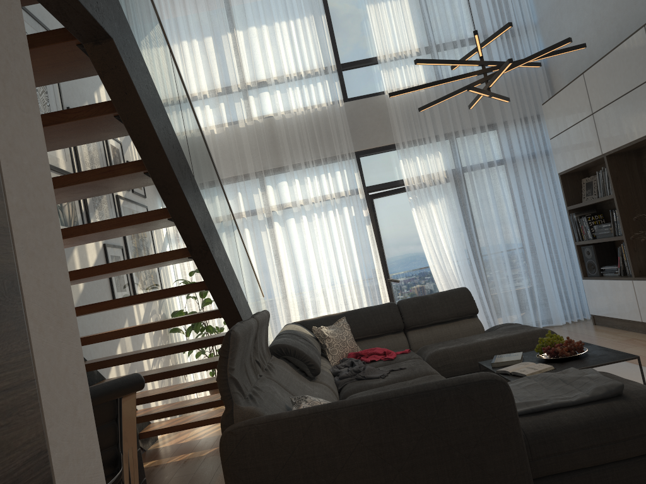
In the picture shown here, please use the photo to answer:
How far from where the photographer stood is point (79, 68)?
2.05 meters

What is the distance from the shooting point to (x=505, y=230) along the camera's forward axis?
21.3ft

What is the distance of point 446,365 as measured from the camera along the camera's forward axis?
3.99 m

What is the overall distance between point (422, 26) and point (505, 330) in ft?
12.9

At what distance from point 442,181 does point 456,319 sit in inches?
85.0

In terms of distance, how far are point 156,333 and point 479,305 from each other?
351cm

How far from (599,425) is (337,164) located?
490 centimetres

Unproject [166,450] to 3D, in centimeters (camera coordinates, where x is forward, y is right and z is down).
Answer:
(447, -125, 167)

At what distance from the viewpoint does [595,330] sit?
5759 mm

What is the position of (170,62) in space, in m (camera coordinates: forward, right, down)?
(2.91, -0.80, -0.93)

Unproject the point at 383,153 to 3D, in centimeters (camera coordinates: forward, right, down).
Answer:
(682, 74, -108)

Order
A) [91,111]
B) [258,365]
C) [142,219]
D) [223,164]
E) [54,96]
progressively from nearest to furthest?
1. [91,111]
2. [142,219]
3. [258,365]
4. [54,96]
5. [223,164]

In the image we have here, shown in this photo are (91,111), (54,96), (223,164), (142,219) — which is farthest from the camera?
(223,164)

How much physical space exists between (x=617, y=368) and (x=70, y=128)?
12.9 feet

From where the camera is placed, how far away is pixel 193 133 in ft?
10.4

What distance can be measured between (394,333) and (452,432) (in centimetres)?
284

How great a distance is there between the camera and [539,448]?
2.06 meters

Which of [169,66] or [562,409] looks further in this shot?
[169,66]

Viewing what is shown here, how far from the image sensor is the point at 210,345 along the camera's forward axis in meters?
3.53

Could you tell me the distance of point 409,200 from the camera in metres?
6.50

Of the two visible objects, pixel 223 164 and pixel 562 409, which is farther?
pixel 223 164

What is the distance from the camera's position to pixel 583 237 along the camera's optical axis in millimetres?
5936

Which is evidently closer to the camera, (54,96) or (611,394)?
(611,394)
